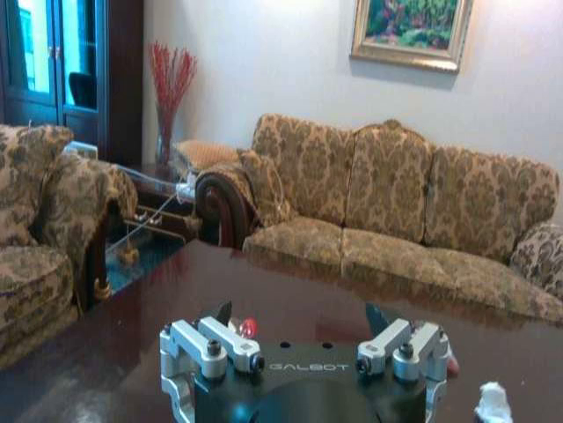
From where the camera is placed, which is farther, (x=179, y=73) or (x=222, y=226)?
(x=179, y=73)

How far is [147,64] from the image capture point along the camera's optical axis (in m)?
2.47

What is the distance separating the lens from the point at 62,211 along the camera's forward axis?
3.502 feet

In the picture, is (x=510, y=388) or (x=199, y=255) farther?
(x=199, y=255)

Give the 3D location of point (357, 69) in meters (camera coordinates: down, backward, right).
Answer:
(-0.819, -2.162, 0.537)

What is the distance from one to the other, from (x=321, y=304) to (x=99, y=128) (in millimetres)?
2175

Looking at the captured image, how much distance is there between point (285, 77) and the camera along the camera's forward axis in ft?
7.43

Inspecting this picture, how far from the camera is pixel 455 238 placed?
5.943 ft

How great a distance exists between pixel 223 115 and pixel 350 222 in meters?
1.26

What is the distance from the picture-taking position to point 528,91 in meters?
1.97

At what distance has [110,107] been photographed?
2193mm

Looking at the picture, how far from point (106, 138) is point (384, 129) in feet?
6.91

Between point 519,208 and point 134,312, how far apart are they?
6.935 ft

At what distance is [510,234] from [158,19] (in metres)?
2.89

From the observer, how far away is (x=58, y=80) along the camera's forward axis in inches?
86.35

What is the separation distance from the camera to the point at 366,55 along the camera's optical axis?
2114 mm

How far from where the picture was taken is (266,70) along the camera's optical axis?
2.29 meters

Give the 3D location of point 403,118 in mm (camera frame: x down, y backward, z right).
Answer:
(-533, -2140, 875)

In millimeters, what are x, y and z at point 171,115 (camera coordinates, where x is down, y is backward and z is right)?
(-608, -2349, -948)

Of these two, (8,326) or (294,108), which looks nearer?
(8,326)

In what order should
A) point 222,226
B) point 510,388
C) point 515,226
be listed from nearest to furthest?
point 510,388 → point 222,226 → point 515,226

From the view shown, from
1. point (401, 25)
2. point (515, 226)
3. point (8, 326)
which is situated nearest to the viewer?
point (8, 326)

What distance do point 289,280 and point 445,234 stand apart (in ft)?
4.40
